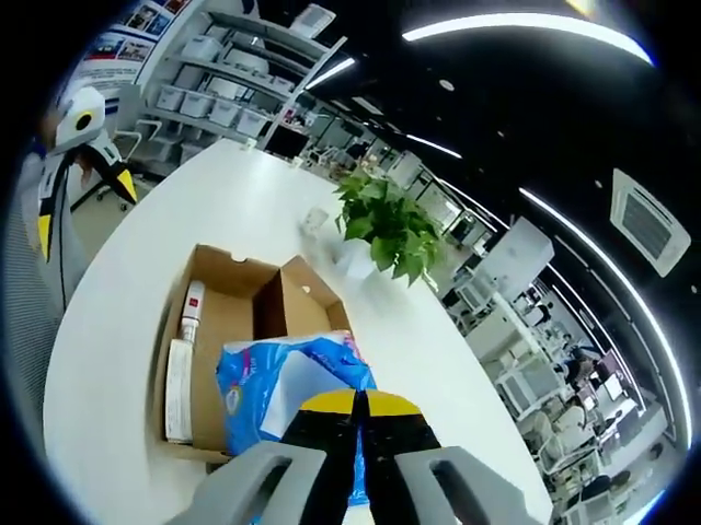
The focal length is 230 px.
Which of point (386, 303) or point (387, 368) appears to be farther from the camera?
point (386, 303)

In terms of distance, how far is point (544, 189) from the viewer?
2.880 meters

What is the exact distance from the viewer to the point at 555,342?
148.85 inches

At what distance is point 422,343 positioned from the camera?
66.2 centimetres

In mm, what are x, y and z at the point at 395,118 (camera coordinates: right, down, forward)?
(882, -4186, 4848)

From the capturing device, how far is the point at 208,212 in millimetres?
495

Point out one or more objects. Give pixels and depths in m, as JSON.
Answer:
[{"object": "flat white carton", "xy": [177, 376], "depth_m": 0.165}, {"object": "red-and-white tube", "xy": [191, 312], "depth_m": 0.262}]

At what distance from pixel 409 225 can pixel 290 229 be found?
373 mm

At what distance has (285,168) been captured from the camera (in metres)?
1.246

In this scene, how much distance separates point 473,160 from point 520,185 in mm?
1245

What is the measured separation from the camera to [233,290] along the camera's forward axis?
0.365 m

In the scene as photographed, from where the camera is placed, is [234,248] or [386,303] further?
[386,303]

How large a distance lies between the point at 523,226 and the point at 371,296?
5430mm

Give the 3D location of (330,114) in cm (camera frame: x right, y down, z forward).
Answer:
(-89.6, -475.9, 530.5)

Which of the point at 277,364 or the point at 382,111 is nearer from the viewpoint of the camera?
the point at 277,364

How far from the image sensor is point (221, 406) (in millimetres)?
224

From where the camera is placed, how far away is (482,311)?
2.914 metres

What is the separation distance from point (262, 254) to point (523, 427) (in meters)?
2.681
